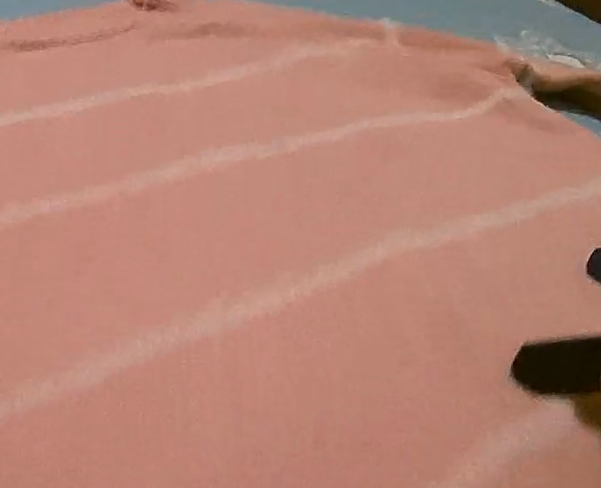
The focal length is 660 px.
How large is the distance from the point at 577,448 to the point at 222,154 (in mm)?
195

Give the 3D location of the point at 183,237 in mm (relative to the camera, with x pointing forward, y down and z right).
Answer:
(239, -3, -43)

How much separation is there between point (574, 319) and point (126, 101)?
241 millimetres

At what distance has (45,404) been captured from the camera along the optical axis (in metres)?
0.16

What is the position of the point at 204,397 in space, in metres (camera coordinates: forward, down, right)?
(0.178, 0.042, -0.026)

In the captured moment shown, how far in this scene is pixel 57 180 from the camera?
26.0 centimetres

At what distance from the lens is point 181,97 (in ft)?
1.13

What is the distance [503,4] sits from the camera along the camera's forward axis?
0.80 m

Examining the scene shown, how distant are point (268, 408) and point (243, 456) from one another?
0.061 feet

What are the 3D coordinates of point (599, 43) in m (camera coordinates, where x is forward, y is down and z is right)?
(0.764, -0.271, 0.394)

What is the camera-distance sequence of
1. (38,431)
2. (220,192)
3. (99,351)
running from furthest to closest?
(220,192), (99,351), (38,431)

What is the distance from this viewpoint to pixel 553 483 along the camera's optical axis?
17.8 cm

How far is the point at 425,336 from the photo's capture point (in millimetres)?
218

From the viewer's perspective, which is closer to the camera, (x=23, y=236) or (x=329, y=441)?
(x=329, y=441)

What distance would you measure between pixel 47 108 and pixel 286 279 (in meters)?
0.17

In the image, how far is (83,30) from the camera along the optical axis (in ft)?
1.37

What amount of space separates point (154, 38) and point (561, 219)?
278 millimetres

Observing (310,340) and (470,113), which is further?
(470,113)

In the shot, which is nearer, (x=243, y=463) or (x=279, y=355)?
(x=243, y=463)

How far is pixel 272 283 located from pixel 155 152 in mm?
103

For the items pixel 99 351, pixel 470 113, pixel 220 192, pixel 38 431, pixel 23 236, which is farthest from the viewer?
pixel 470 113

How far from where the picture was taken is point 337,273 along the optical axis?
0.778 feet

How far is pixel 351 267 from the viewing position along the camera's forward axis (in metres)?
0.24
